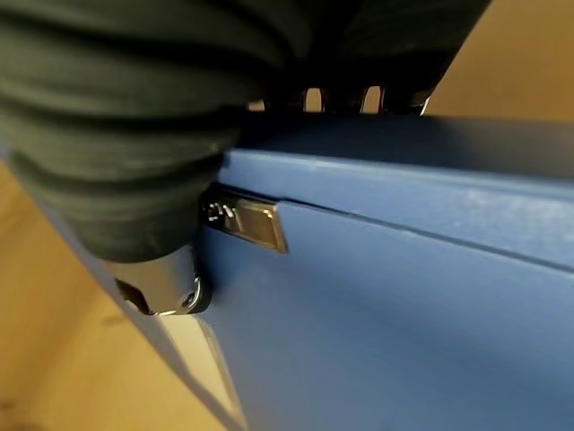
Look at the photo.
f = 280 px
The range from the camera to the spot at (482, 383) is 7 cm.
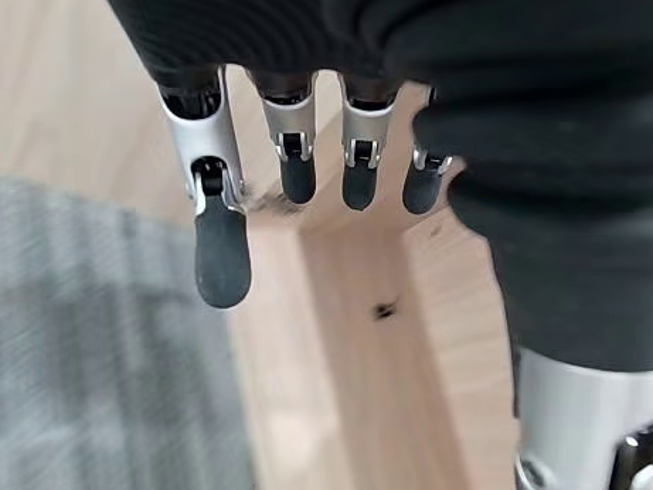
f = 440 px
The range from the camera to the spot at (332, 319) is 62 cm.
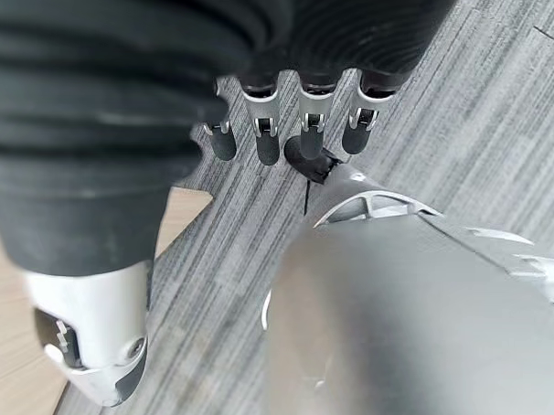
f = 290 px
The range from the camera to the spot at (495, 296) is 12 cm.
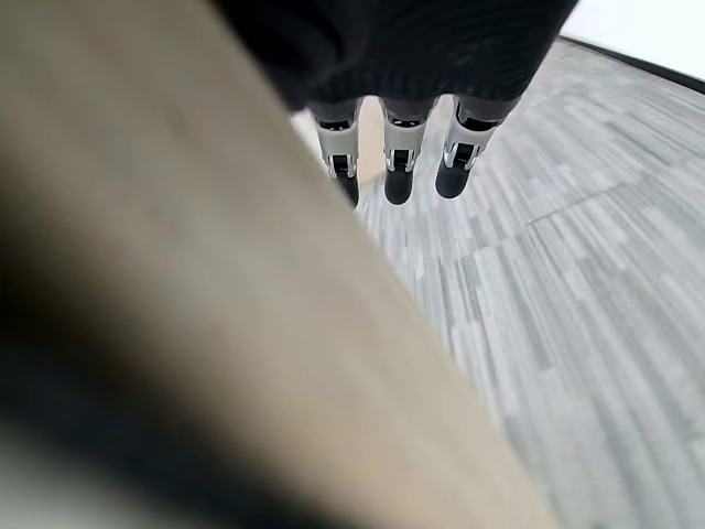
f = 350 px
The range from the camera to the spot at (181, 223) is 8 cm.
